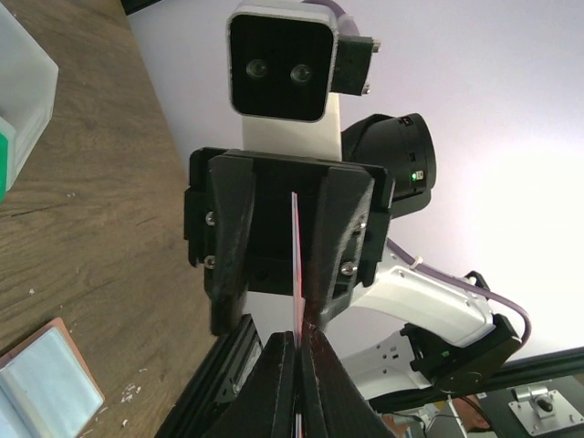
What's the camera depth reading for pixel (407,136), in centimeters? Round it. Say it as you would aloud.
Twenty-four centimetres.
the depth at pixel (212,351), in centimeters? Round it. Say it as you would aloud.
Sixty-five centimetres.
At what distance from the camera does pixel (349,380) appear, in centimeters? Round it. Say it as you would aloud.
Seven centimetres.
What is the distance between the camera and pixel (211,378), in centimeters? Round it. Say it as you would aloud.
Sixty centimetres.
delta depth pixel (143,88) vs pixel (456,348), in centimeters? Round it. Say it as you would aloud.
Twenty-nine centimetres.
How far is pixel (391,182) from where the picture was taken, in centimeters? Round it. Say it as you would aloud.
Eighteen centimetres.
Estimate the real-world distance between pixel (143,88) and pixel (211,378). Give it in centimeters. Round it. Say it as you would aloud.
Fifty-five centimetres.
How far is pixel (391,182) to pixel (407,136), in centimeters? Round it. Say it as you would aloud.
Eight centimetres.
